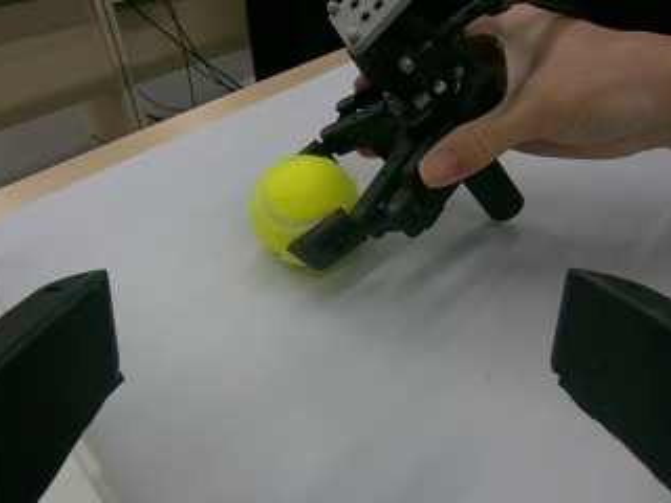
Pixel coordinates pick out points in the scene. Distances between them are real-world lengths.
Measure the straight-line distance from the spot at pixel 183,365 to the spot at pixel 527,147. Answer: 22.8 cm
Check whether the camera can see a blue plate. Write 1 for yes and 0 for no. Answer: 0
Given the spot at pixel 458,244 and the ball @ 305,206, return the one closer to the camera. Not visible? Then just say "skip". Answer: the ball @ 305,206
